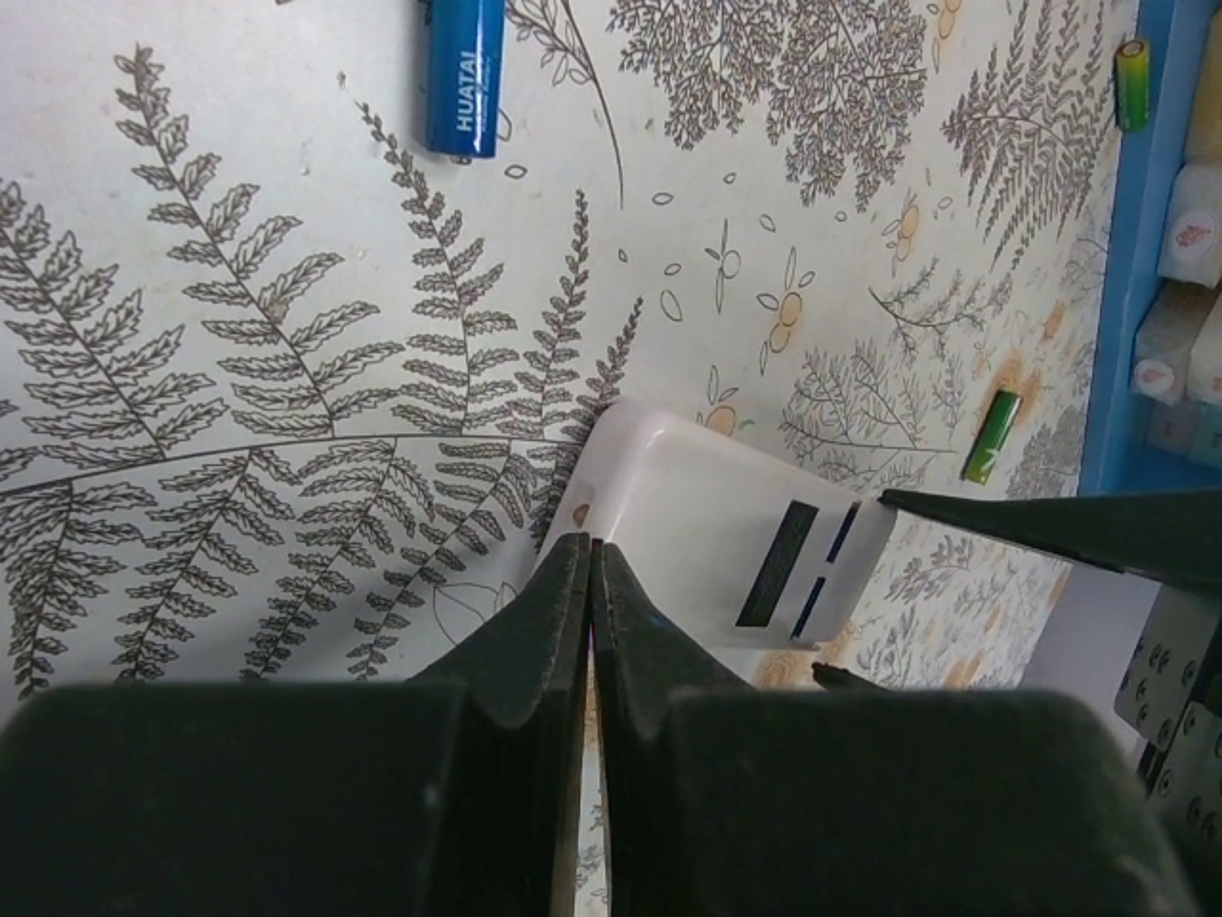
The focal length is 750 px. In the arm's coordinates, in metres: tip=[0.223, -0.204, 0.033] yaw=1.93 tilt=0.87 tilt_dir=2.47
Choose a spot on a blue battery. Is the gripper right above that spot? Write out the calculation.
Blue battery: pixel (464, 77)
Spot straight below the gripper: (536, 526)
Offset right in the picture ≈ -0.017 m
Offset up in the picture ≈ 0.085 m
Picture right, in the arm's axes = (cos(yaw), sin(yaw)) = (cos(1.93), sin(1.93)) = (-0.352, 0.936)
Picture up, in the arm's axes = (-sin(yaw), cos(yaw)) = (-0.936, -0.352)
Move = offset right * picture right + offset up * picture up = -0.017 * (-0.352, 0.936) + 0.085 * (-0.936, -0.352) = (-0.074, -0.046) m
Target = tip + move = (0.223, -0.204) + (-0.074, -0.046) = (0.149, -0.250) m
Length of the move = sqrt((-0.074)^2 + (-0.046)^2) = 0.087 m
Lined up (within 0.02 m)? 0.087 >= 0.02, so no
